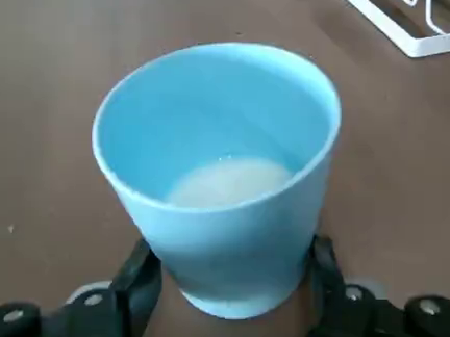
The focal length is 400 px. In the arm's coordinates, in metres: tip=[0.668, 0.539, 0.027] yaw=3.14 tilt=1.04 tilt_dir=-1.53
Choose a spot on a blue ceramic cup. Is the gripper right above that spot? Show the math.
Blue ceramic cup: at (219, 174)
Where the gripper would land: (242, 278)
Offset right in the picture ≈ -0.006 m
Offset up in the picture ≈ 0.024 m
Picture right, in the arm's axes = (cos(yaw), sin(yaw)) = (cos(3.14), sin(3.14)) = (-1.000, 0.002)
Picture up, in the arm's axes = (-sin(yaw), cos(yaw)) = (-0.002, -1.000)
Move = offset right × picture right + offset up × picture up = -0.006 × (-1.000, 0.002) + 0.024 × (-0.002, -1.000) = (0.006, -0.024) m
Target = tip + move = (0.668, 0.539) + (0.006, -0.024) = (0.674, 0.515) m
Distance to move = √(0.006² + (-0.024)²) = 0.025 m
Lined up (within 0.02 m)? 0.025 ≥ 0.02, so no
